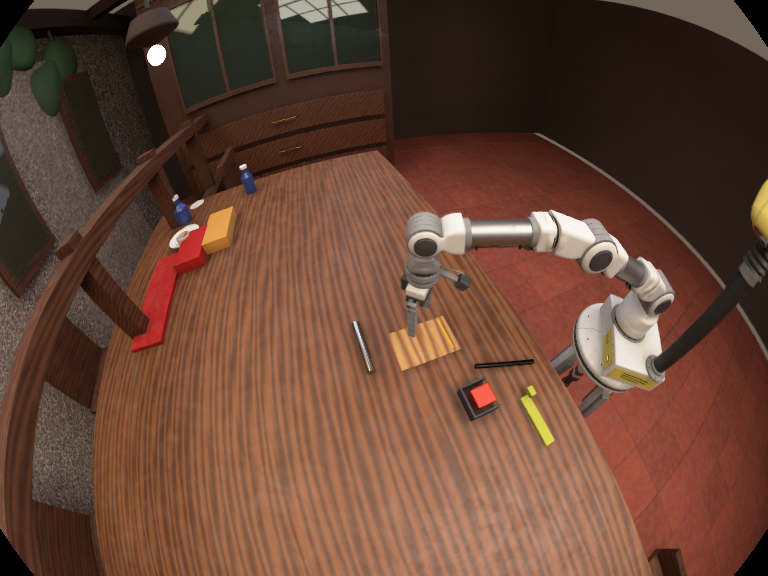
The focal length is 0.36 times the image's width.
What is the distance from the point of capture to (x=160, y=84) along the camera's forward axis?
1.360 metres

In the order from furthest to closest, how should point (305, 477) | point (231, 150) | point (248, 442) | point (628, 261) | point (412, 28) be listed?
point (412, 28)
point (231, 150)
point (248, 442)
point (305, 477)
point (628, 261)

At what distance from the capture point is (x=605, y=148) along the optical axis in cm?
322.5

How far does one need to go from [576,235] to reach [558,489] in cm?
58.3

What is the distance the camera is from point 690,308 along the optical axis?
152.7cm

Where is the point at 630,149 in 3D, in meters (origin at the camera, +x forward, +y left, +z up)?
(2.741, -4.030, 2.264)

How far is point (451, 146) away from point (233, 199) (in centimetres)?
348.5

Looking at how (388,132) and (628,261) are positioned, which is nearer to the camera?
(628,261)

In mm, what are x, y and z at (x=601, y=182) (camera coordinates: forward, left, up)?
(3140, -3455, 1676)

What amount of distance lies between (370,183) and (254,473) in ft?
4.389

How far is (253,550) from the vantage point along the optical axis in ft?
1.221

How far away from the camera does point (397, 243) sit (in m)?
1.023

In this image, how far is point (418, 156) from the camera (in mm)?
3490

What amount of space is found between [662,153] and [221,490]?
553.7 cm

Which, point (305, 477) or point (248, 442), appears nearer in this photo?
point (305, 477)

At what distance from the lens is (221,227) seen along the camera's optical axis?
110.0cm

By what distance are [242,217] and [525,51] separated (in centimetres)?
547.5

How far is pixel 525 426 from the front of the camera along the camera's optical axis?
55.7 cm

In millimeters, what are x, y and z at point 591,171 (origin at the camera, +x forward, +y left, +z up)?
(3394, -3520, 1976)

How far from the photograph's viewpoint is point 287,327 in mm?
797

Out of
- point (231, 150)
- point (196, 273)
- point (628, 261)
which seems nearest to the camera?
point (628, 261)

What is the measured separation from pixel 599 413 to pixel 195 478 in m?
1.972

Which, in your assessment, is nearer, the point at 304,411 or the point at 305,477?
the point at 305,477
